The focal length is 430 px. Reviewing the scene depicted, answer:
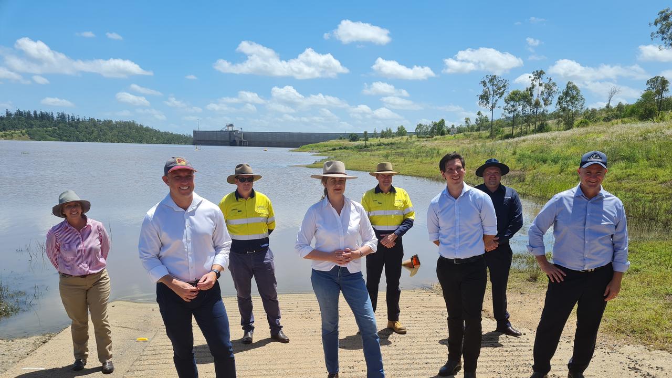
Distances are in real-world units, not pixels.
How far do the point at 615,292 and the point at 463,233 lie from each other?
140 centimetres

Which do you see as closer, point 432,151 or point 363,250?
point 363,250

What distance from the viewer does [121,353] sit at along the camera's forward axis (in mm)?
5211

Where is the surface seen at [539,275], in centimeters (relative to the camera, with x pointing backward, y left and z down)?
(-847, -399, 170)

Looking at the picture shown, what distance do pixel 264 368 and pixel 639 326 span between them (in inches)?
188

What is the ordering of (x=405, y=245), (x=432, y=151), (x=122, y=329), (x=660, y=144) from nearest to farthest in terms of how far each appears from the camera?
1. (x=122, y=329)
2. (x=405, y=245)
3. (x=660, y=144)
4. (x=432, y=151)

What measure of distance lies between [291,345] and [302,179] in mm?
24361

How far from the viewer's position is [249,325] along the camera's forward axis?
557cm

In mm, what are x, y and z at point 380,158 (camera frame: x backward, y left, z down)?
(-46469, -4817, -3240)

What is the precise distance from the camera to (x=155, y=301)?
7668 mm

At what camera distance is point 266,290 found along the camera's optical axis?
5.61 m

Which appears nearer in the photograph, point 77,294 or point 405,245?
point 77,294

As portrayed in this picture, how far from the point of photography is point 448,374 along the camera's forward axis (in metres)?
4.47

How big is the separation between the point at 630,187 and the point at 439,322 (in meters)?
15.4

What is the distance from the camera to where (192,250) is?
135 inches

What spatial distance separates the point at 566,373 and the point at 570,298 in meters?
1.06

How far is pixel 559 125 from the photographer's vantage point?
220 feet

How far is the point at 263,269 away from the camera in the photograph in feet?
18.1

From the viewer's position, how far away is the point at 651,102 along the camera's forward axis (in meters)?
48.2

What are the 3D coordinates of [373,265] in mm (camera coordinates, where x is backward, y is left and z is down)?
(-5664, -491, 1006)

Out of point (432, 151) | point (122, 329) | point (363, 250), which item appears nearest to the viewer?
point (363, 250)

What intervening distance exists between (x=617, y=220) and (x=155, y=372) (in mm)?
4822
